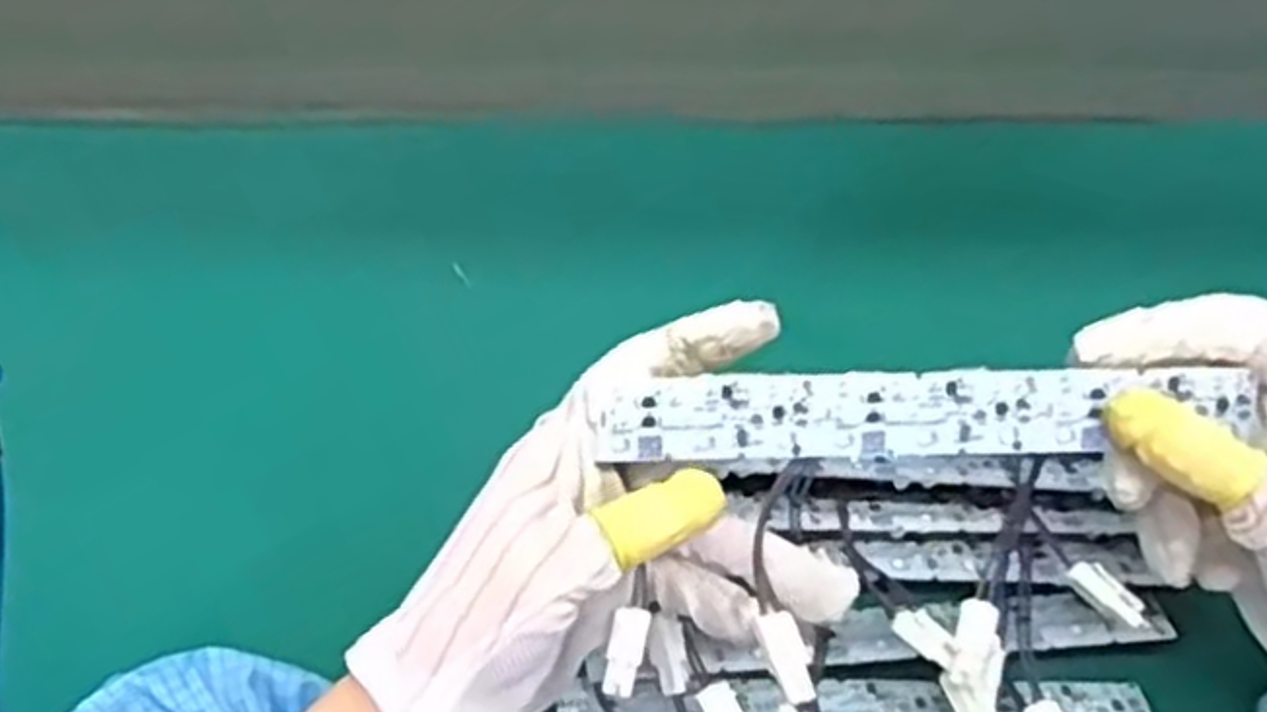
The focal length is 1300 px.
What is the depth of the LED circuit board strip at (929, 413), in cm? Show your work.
Edges: (606, 421), (1260, 413)
Physical size ≈ 18.8 cm
Size in pixels = √((1260 - 606)² + (421 - 413)²) = 654 px
Distance = focal length × physical size / size in pixels = 1300 × 18.8 / 654 = 37.4 cm
